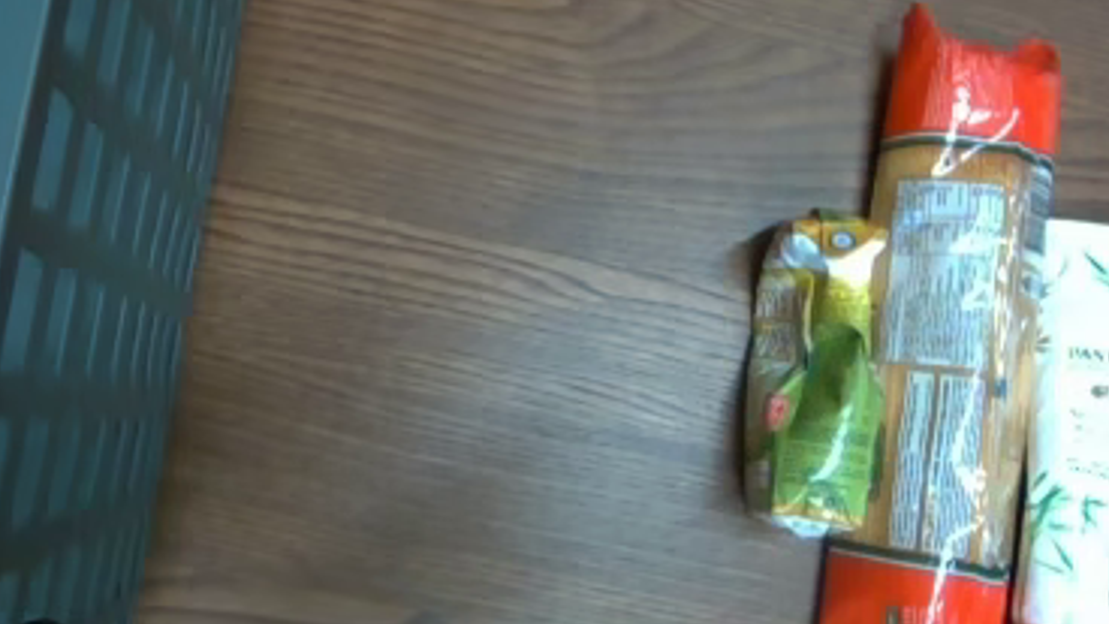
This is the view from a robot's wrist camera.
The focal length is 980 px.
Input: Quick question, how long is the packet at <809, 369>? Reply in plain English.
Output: It's 5.0 inches long.
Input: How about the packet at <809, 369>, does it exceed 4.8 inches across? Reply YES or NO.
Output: NO
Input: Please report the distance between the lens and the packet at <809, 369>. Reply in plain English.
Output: 15.6 inches.
